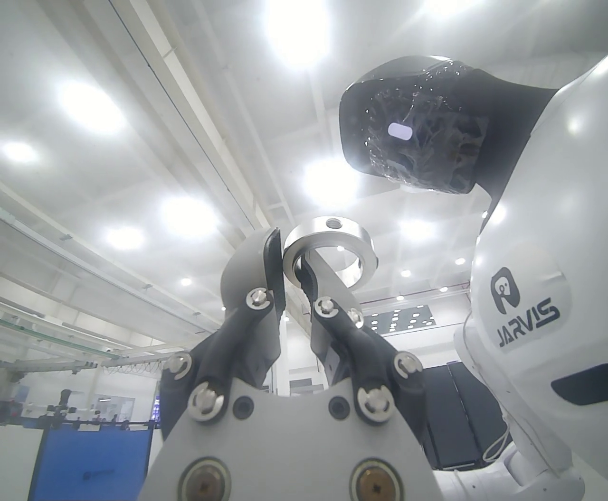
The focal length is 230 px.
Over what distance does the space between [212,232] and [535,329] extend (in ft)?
15.15

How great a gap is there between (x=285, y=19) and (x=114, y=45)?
1.95m

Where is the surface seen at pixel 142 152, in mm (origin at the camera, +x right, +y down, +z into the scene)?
(-2191, -1400, 3167)

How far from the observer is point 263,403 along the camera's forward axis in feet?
0.20

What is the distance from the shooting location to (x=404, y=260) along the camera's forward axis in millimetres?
5705

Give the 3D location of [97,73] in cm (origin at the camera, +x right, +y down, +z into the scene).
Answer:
(-230.9, -206.4, 241.2)

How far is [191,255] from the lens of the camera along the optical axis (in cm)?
457.4

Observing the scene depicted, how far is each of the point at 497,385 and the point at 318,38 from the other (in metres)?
3.50

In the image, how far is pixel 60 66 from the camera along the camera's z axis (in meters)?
2.26

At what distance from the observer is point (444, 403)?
12.222 feet

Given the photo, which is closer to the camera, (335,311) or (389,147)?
(335,311)

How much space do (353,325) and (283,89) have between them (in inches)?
143.96

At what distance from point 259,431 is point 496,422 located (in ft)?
17.49

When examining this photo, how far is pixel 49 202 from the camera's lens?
10.535 feet

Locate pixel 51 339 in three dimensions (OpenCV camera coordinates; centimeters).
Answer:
(-497.8, 183.9, 425.3)

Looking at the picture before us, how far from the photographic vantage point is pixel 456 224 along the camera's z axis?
16.060ft

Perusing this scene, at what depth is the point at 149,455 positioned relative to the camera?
2.91 metres

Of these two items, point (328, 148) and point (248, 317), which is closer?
point (248, 317)

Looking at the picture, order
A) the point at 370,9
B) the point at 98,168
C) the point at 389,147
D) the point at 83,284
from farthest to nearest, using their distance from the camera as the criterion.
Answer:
the point at 83,284
the point at 98,168
the point at 370,9
the point at 389,147

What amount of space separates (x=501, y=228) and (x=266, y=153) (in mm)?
3918

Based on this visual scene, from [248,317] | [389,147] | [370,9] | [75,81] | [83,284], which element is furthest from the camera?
[83,284]

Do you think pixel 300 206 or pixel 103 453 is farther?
pixel 300 206

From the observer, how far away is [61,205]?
3304mm
